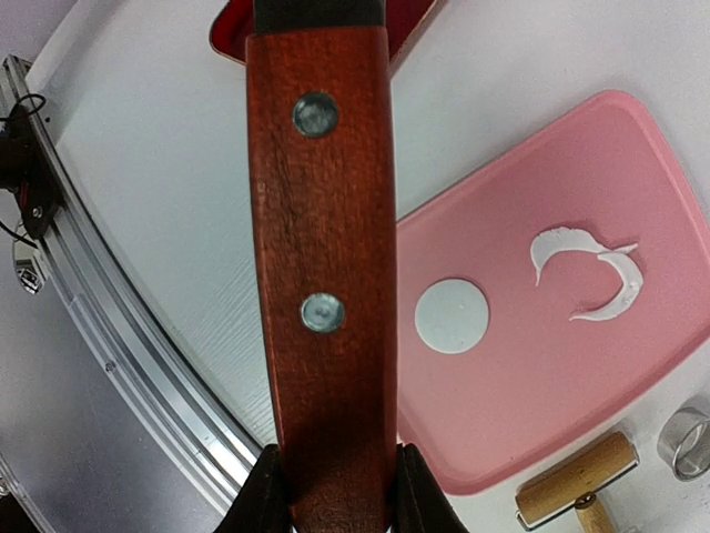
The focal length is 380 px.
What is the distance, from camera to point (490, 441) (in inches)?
10.59

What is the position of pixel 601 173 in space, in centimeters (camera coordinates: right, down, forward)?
(19.4, -7.1, 24.0)

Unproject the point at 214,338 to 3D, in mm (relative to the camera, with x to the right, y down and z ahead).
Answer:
(-115, 61, 315)

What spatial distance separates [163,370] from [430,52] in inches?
14.07

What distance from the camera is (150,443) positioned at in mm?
326

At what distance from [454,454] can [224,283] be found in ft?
0.776

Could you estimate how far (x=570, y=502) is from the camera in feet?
0.766

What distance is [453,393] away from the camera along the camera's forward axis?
27.4 cm

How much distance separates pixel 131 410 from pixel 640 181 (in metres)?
0.505

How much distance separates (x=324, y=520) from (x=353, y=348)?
0.046m

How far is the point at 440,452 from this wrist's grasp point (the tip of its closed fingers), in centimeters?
22.1

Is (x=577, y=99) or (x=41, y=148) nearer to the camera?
(x=577, y=99)

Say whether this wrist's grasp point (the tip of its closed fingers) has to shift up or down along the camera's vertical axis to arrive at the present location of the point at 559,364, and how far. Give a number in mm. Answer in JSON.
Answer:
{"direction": "down", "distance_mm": 23}

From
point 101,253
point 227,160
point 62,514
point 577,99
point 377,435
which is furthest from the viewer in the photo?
point 62,514

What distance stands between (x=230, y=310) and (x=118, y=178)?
7.25 inches

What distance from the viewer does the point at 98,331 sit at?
328 mm

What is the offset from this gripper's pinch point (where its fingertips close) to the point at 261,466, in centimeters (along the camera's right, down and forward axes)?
(-2.2, -0.5, -1.6)

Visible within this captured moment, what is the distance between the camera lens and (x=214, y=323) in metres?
0.315

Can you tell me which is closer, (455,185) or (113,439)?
(455,185)

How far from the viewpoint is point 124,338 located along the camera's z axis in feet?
1.060

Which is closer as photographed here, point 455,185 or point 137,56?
point 455,185

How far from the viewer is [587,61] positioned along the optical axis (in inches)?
9.36

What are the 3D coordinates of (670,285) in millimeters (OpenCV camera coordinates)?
(261, 15, 231)

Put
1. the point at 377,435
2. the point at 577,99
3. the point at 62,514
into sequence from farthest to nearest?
the point at 62,514 → the point at 577,99 → the point at 377,435

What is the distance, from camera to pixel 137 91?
32.4 cm

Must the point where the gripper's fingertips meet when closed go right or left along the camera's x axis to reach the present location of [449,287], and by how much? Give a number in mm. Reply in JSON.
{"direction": "right", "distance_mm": 72}
